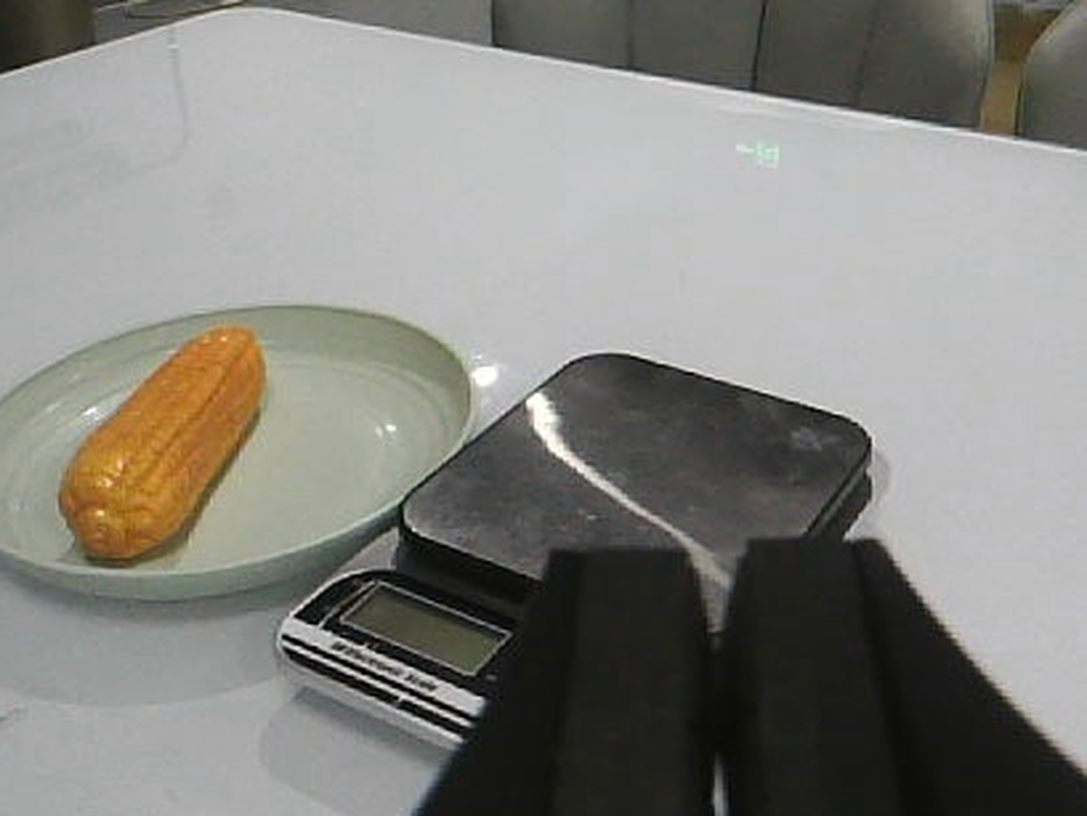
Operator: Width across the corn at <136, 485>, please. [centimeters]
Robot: 4.6 cm, roughly.
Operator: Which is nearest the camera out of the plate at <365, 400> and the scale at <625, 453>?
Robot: The scale is closest.
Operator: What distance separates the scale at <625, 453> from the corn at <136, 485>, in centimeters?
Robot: The distance is about 17.4 cm.
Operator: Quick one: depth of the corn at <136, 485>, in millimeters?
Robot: Its depth is about 468 mm.
